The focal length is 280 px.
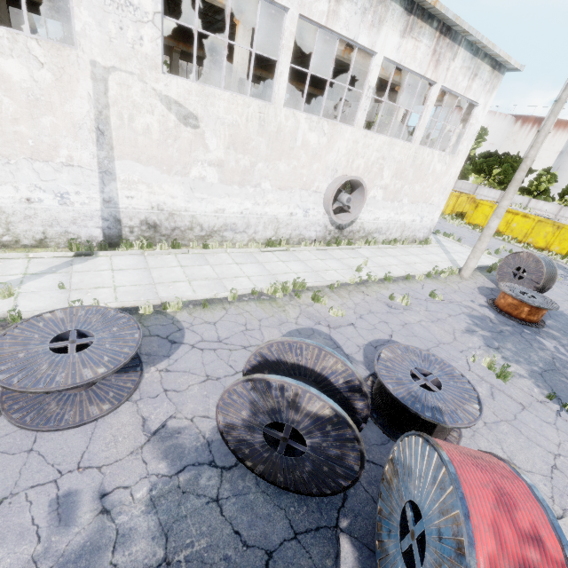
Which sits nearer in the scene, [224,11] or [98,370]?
[98,370]

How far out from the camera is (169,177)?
31.6ft

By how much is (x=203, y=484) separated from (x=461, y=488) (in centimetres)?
331

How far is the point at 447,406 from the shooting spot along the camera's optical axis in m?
5.18

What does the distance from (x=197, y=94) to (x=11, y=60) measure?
4351 millimetres

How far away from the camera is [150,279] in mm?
8547

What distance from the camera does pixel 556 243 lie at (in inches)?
955

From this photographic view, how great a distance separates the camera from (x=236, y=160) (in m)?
10.4

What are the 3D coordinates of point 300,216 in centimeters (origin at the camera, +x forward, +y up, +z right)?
(1315, 310, 76)

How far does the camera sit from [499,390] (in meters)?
7.27

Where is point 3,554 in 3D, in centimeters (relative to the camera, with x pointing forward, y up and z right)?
(312, -297, -307)

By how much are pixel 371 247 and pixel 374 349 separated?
30.0ft

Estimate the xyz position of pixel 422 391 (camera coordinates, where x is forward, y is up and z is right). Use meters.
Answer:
(5.39, -2.05, 2.63)

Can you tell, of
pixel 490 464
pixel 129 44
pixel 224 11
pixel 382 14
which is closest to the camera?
pixel 490 464

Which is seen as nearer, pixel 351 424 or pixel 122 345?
pixel 351 424

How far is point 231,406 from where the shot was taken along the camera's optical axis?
3.88 meters

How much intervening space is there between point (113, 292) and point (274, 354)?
18.2ft

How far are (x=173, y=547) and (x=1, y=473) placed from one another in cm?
249

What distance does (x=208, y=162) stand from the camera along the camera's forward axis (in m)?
10.0

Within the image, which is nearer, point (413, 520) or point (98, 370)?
point (413, 520)

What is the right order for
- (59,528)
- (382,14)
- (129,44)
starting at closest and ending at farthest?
1. (59,528)
2. (129,44)
3. (382,14)

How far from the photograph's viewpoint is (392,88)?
19.9 metres

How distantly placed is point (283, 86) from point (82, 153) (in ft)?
22.4
